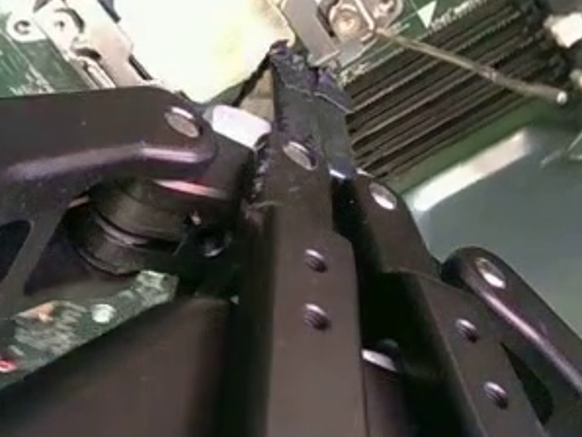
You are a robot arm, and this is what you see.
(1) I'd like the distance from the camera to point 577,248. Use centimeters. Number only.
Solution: 21.8
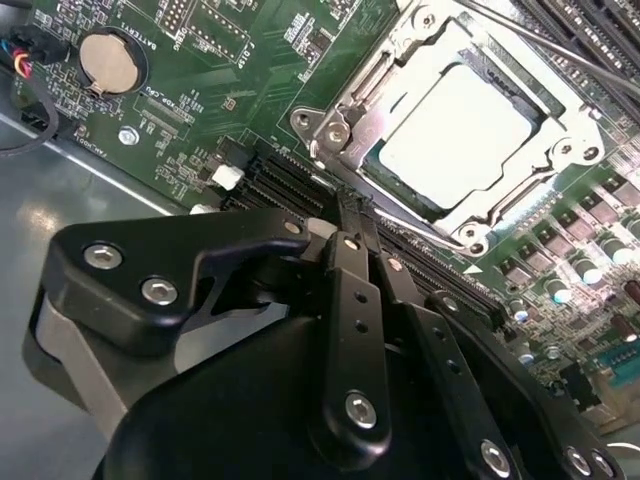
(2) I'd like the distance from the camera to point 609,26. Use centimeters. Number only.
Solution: 12.4
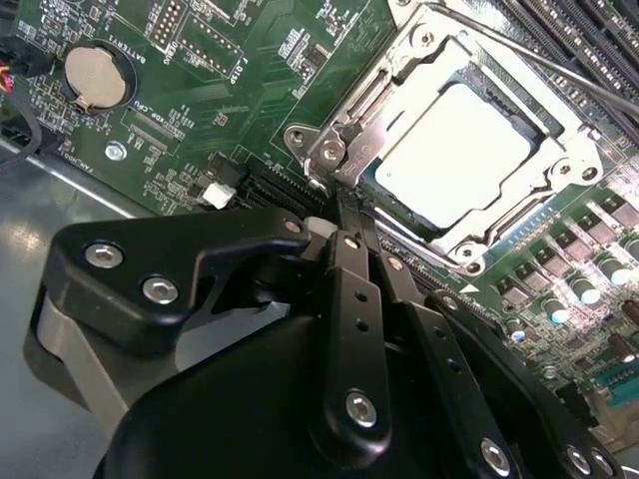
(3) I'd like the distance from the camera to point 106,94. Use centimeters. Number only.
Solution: 13.3
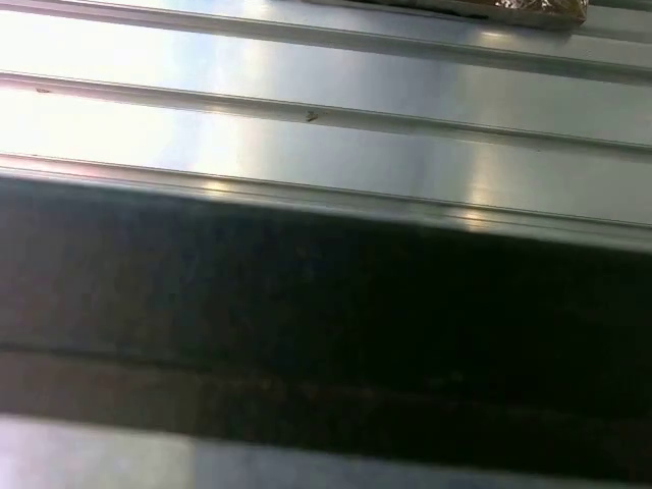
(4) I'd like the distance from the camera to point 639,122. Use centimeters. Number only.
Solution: 19.8
